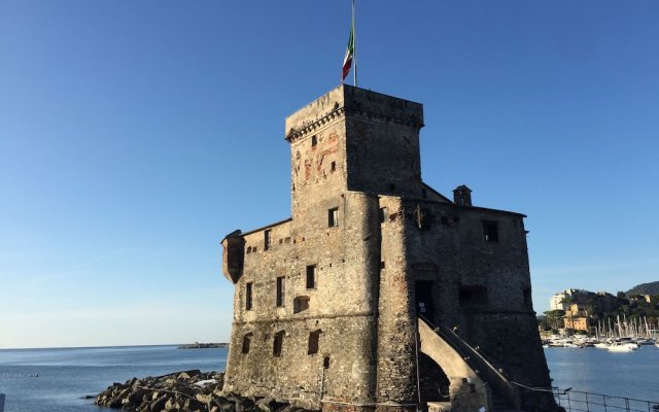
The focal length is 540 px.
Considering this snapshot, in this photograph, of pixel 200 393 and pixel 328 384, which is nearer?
pixel 328 384

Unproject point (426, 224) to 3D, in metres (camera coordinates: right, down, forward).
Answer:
(4.61, 0.85, 25.78)

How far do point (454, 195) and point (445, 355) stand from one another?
42.9 feet

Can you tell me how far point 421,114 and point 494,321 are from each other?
39.7 feet

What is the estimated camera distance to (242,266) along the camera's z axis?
3669cm

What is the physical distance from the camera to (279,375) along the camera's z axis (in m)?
30.4

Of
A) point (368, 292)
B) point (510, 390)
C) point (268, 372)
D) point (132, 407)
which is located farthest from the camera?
point (132, 407)

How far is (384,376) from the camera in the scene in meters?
24.3

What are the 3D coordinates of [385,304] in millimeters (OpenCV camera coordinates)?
(2604, 4563, 25266)

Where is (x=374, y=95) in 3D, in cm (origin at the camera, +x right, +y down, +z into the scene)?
(243, -600, 2953)

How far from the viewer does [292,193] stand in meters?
32.3

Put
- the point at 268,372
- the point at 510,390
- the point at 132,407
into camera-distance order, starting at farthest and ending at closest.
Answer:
the point at 132,407
the point at 268,372
the point at 510,390

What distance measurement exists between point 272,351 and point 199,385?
547 inches

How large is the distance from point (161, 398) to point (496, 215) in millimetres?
24661

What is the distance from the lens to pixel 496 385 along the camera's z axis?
2125 centimetres

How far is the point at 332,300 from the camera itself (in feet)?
91.0

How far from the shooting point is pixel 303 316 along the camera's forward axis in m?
29.8

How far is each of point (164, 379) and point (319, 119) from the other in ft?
105

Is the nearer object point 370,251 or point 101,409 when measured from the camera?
point 370,251

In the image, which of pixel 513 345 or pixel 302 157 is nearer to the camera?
pixel 513 345

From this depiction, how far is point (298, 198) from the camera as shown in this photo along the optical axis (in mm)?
31656

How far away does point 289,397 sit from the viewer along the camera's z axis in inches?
1142

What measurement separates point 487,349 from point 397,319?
4963 mm
